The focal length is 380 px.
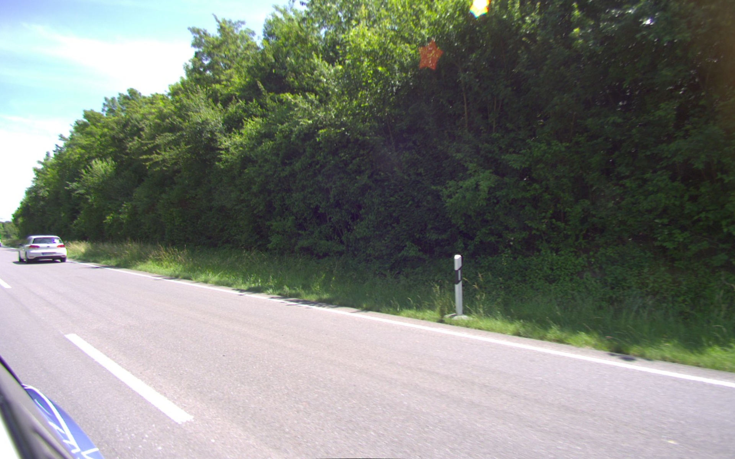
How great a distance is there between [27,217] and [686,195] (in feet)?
301

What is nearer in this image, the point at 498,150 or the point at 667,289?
the point at 667,289

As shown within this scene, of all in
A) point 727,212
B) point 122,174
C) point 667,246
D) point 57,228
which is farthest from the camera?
point 57,228

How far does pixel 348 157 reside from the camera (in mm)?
13280

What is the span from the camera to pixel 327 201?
15030 millimetres

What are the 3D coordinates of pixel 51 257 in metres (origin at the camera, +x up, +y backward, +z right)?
(-1.42, -19.07, -15.52)

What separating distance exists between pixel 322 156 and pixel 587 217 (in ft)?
29.3

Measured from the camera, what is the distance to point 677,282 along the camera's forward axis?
7673mm

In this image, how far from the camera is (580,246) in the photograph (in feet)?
31.3

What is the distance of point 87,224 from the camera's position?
38719 mm

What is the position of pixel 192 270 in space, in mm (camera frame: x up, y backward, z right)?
(-1675, -15541, -6887)

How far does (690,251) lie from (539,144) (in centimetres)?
379

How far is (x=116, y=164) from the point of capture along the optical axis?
132ft

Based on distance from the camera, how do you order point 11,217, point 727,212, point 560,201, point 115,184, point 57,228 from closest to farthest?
point 727,212
point 560,201
point 115,184
point 57,228
point 11,217

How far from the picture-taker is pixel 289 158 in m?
16.6

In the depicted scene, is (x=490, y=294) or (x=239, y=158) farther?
(x=239, y=158)

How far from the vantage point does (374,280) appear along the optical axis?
11.7 meters

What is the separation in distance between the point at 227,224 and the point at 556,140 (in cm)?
1608

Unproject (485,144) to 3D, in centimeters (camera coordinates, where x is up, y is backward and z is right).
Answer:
(228, -1063, 346)

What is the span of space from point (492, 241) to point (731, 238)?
5229 mm

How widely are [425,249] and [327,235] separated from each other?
173 inches

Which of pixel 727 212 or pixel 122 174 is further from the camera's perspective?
pixel 122 174

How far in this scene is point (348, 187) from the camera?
1376 cm
